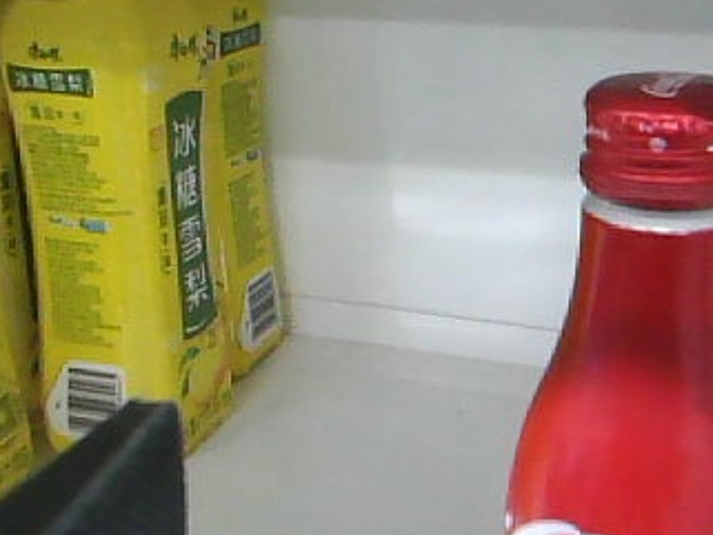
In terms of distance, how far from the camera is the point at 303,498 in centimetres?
41.7

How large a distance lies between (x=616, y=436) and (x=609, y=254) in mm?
32

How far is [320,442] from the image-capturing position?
1.489 feet

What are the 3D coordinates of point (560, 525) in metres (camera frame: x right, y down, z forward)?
(0.036, 0.045, 0.193)

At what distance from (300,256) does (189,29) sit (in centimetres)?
14.7

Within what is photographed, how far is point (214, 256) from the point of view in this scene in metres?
0.460

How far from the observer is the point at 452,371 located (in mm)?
505

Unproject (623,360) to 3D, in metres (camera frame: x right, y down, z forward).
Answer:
(0.045, 0.016, 0.185)

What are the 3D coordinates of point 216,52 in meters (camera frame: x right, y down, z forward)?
(-0.055, -0.086, 0.442)

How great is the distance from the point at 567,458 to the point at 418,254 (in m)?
0.312

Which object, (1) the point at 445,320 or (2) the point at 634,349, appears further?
(1) the point at 445,320

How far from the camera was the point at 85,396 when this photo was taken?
0.423m

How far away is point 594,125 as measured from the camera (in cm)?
17.8

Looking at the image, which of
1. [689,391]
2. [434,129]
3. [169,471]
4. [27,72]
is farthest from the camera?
[434,129]

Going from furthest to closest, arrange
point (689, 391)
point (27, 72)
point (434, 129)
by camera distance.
point (434, 129), point (27, 72), point (689, 391)

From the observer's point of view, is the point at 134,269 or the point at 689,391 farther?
the point at 134,269

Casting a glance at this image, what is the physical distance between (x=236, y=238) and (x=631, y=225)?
0.314 metres

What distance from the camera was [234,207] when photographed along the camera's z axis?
1.550 ft

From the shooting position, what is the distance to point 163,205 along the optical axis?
0.404 metres

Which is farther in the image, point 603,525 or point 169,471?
point 603,525

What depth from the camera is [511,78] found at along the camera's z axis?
459mm

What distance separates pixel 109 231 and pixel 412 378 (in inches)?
6.50

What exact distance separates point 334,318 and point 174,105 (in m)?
0.159
